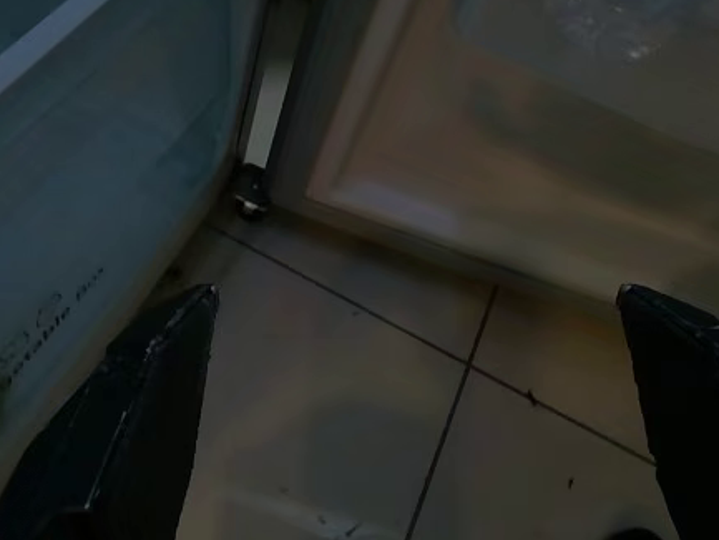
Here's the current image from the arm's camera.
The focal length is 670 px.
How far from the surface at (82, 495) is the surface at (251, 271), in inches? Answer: Around 20.6in, point to point.
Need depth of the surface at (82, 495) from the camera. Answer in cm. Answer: I'd say 6.7cm.
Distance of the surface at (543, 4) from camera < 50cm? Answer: Yes
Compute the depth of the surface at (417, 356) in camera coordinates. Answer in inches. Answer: 23.5in from the camera.
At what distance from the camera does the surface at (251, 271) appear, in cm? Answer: 58.7cm or so.
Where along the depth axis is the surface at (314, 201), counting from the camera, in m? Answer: About 0.543m.
